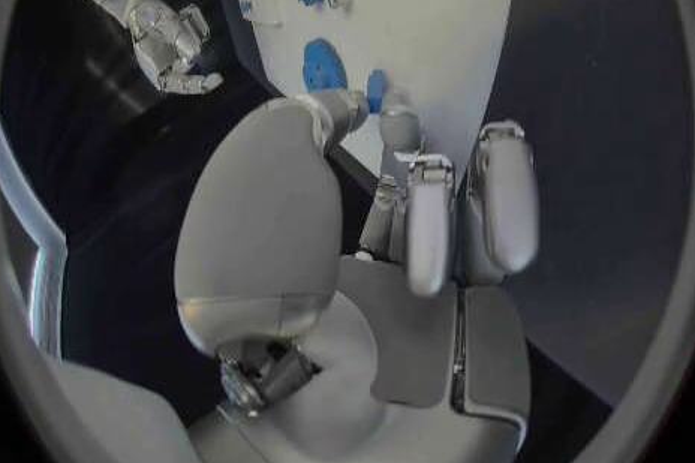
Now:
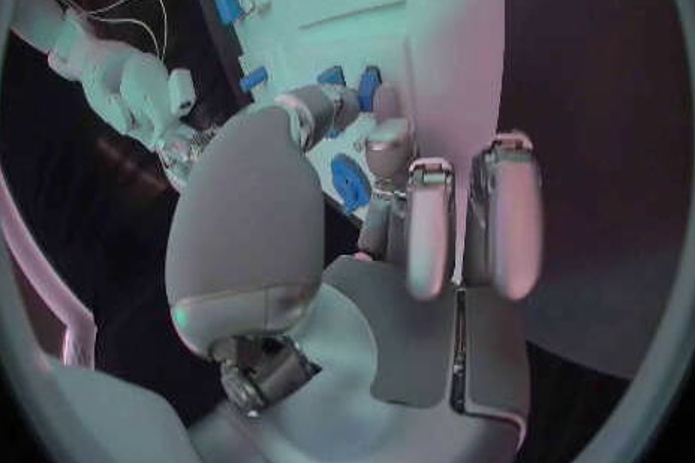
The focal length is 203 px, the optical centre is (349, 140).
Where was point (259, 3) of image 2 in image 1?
out of view
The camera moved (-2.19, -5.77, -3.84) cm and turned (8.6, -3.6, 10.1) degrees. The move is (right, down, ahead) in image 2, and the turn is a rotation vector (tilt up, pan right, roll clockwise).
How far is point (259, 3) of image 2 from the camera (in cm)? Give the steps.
Same point in image 1: out of view, so can't triangulate
Depth ≈ 18.2 cm
